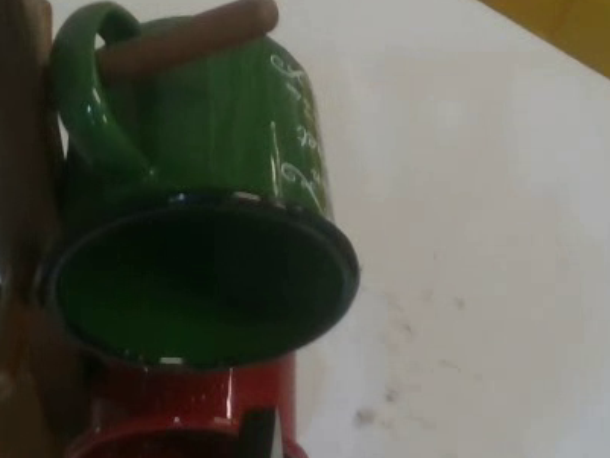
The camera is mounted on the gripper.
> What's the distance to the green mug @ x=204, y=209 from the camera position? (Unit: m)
About 0.234m
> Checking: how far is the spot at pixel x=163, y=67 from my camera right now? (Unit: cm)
About 23.1cm
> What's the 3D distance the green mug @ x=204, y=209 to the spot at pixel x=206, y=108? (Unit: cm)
About 3.3cm
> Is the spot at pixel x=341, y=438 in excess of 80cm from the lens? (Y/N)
N
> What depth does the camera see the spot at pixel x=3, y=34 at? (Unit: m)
About 0.209m
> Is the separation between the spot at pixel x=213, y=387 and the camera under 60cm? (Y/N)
Y
